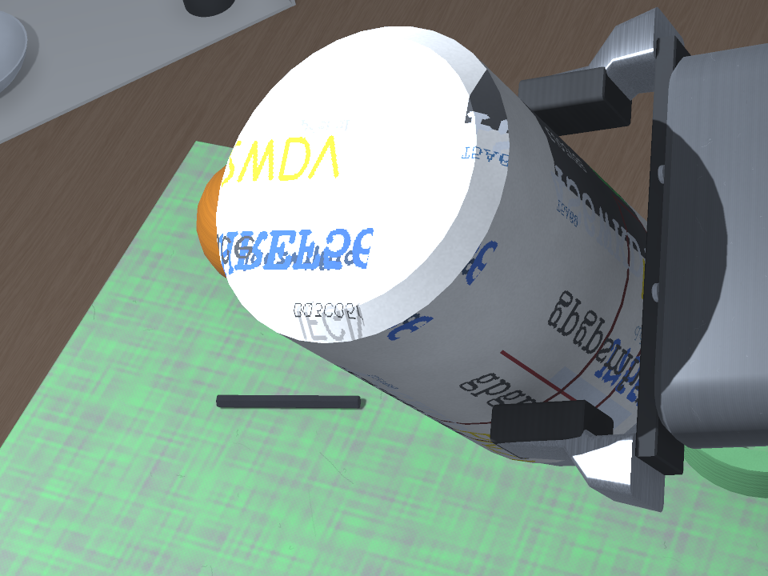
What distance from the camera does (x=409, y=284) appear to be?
1.303 feet

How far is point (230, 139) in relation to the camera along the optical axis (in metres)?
2.16

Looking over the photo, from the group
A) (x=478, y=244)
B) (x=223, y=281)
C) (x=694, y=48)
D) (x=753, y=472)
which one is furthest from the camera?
(x=694, y=48)

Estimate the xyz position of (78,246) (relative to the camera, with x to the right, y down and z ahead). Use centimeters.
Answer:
(-38.9, -5.2, 207.2)

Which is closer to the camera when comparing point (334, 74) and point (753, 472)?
point (334, 74)

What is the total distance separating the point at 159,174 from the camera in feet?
7.00

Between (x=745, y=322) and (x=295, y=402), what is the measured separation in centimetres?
52.4

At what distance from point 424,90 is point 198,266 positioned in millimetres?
598

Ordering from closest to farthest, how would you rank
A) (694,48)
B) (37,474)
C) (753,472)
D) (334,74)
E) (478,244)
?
(478,244) → (334,74) → (753,472) → (37,474) → (694,48)

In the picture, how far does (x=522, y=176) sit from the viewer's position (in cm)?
40.7

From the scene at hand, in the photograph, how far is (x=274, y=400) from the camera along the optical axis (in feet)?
3.00

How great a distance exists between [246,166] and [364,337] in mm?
63

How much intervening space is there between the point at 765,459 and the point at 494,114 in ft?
1.53

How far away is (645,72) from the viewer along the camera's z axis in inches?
18.37

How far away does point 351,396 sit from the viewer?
0.91 metres

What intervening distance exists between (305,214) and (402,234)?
0.03 m

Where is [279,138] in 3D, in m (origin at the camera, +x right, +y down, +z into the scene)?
(-0.028, -0.040, 0.433)

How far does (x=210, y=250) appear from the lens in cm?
94.1

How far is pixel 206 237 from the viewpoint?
93.9cm

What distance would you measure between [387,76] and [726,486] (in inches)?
18.81

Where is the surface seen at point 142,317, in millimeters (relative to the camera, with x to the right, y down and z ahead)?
(-145, 18, 979)
